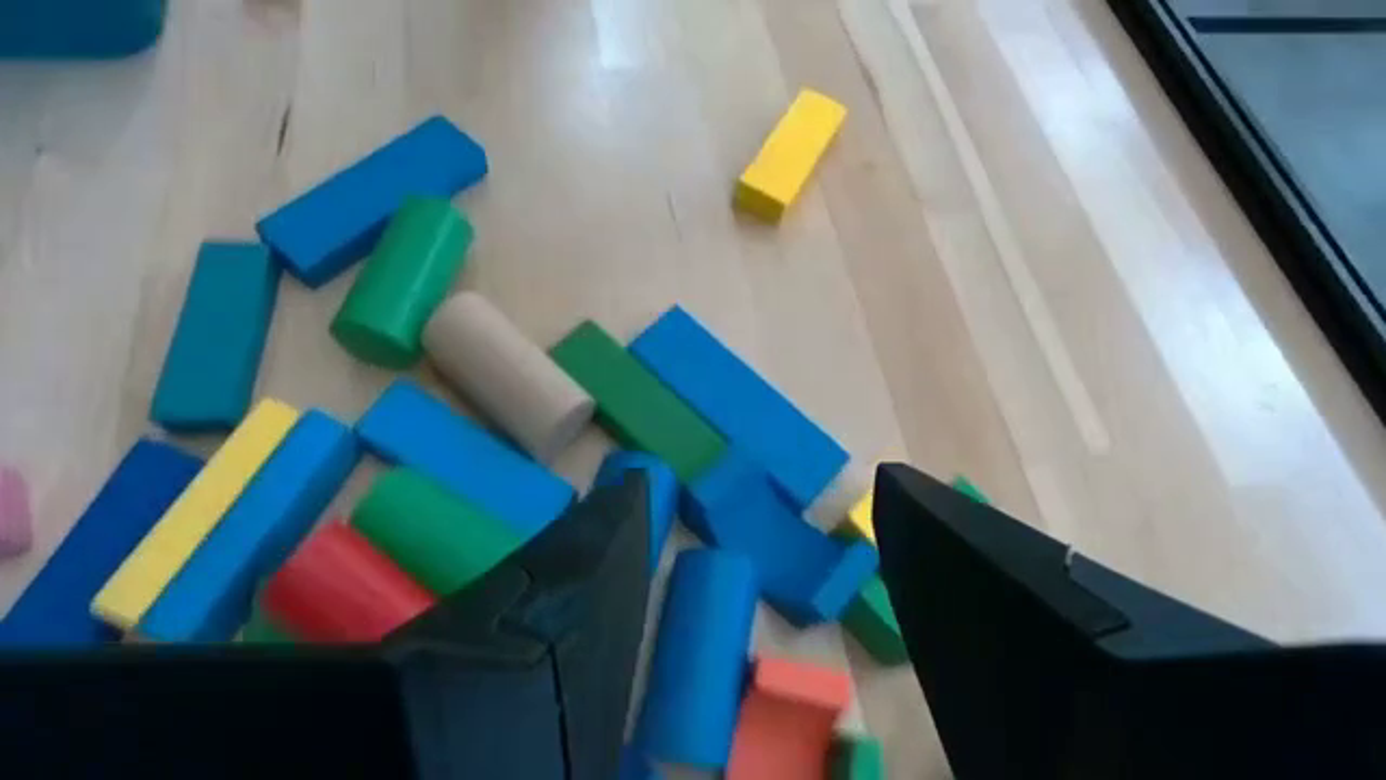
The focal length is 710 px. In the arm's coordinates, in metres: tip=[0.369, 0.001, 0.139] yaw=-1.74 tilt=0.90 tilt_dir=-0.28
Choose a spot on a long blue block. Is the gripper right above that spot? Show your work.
Long blue block: pixel (752, 414)
Spot straight below the gripper: (673, 651)
Error right in the image ~ 0.029 m
Error up in the image ~ 0.086 m
Image right, in the arm's axes = (cos(yaw), sin(yaw)) = (cos(-1.74), sin(-1.74)) = (-0.168, -0.986)
Image up, in the arm's axes = (-sin(yaw), cos(yaw)) = (0.986, -0.168)
Move = error right * image right + error up * image up = 0.029 * (-0.168, -0.986) + 0.086 * (0.986, -0.168) = (0.080, -0.043) m
Goal = tip + move = (0.369, 0.001) + (0.080, -0.043) = (0.449, -0.042) m
Distance to move = sqrt(0.080**2 + (-0.043)**2) = 0.091 m
Lined up (within 0.02 m)? 0.091 >= 0.02, so no
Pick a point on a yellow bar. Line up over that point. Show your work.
Yellow bar: pixel (137, 583)
Spot straight below the gripper: (673, 651)
Error right in the image ~ -0.152 m
Error up in the image ~ 0.013 m
Image right, in the arm's axes = (cos(yaw), sin(yaw)) = (cos(-1.74), sin(-1.74)) = (-0.168, -0.986)
Image up, in the arm's axes = (-sin(yaw), cos(yaw)) = (0.986, -0.168)
Move = error right * image right + error up * image up = -0.152 * (-0.168, -0.986) + 0.013 * (0.986, -0.168) = (0.038, 0.148) m
Goal = tip + move = (0.369, 0.001) + (0.038, 0.148) = (0.407, 0.149) m
Distance to move = sqrt(0.038**2 + 0.148**2) = 0.153 m
Lined up to begin with (within 0.02 m)? 0.153 >= 0.02, so no
